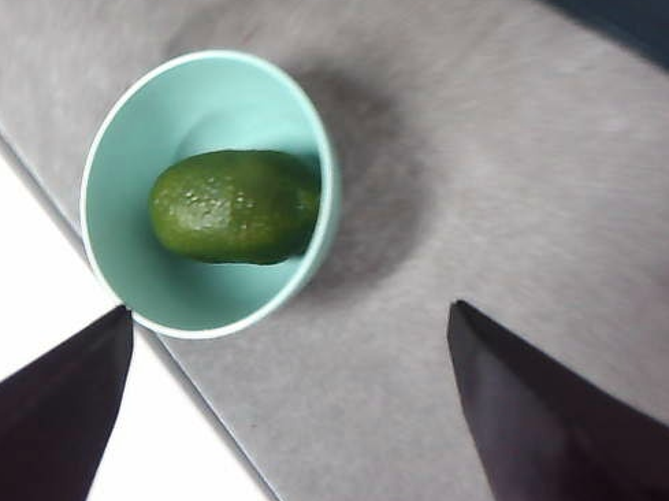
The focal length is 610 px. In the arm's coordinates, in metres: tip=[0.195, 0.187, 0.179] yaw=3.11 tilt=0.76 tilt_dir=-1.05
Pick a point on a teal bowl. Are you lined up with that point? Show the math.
Teal bowl: pixel (207, 100)
Going straight down, the gripper lands at: (451, 331)
Offset right in the image ~ -0.101 m
Offset up in the image ~ 0.105 m
Image right, in the arm's axes = (cos(yaw), sin(yaw)) = (cos(3.11), sin(3.11)) = (-1.000, 0.032)
Image up, in the arm's axes = (-sin(yaw), cos(yaw)) = (-0.032, -1.000)
Move = offset right * image right + offset up * image up = -0.101 * (-1.000, 0.032) + 0.105 * (-0.032, -1.000) = (0.098, -0.108) m
New position = tip + move = (0.195, 0.187) + (0.098, -0.108) = (0.293, 0.079) m
Distance to move = sqrt(0.098**2 + (-0.108)**2) = 0.146 m
Lined up (within 0.02 m)? 0.146 >= 0.02, so no
